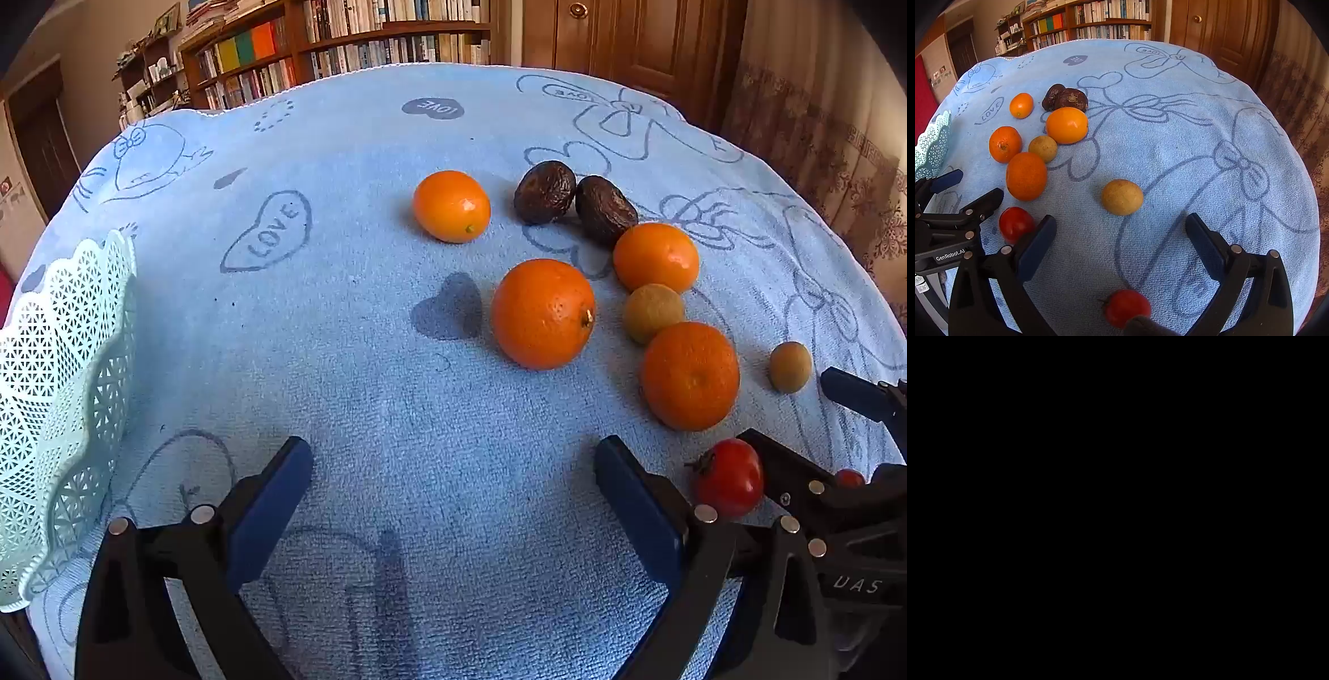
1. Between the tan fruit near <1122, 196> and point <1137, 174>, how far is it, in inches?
roughly 1.5 inches
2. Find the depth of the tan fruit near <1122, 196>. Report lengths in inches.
roughly 3.9 inches
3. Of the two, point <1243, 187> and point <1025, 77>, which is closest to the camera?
point <1243, 187>
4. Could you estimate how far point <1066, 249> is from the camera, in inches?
roughly 3.9 inches
